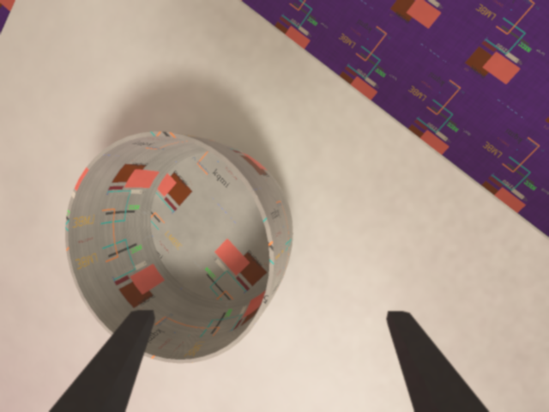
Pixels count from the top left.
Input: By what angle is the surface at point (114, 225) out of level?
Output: 86 deg
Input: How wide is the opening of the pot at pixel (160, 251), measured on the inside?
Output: 6.9 inches
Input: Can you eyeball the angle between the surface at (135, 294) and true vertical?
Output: 4 deg
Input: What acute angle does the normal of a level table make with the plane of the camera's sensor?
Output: 73 deg
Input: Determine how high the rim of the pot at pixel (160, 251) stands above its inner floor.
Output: 4.0 inches
